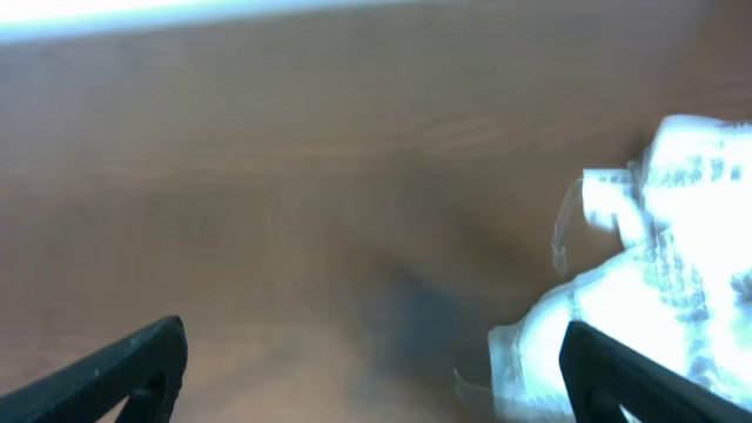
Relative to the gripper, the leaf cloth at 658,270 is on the right.
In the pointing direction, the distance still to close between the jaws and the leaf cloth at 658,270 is 15.1 cm.
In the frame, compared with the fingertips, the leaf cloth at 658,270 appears higher.
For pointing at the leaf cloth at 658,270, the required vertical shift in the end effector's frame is down.
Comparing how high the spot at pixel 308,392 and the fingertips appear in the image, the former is lower.
